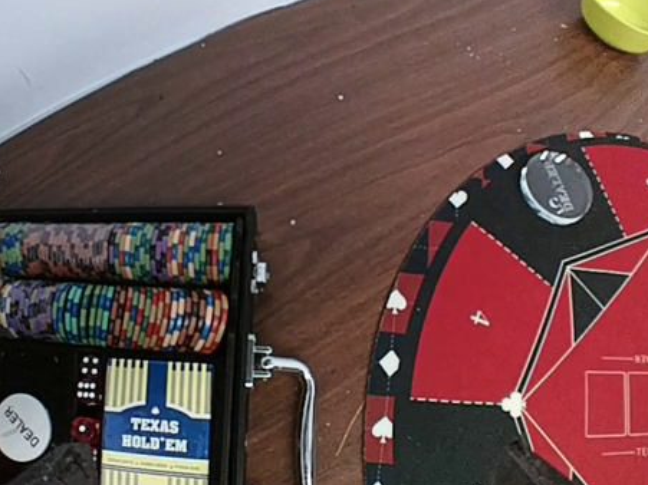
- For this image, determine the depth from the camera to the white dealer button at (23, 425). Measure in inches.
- ~10.3 inches
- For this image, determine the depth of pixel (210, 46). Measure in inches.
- ~16.4 inches
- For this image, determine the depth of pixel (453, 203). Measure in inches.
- ~13.7 inches
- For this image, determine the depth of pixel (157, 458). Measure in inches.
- ~9.7 inches
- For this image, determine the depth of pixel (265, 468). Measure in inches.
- ~10.7 inches
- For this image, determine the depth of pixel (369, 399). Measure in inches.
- ~11.4 inches
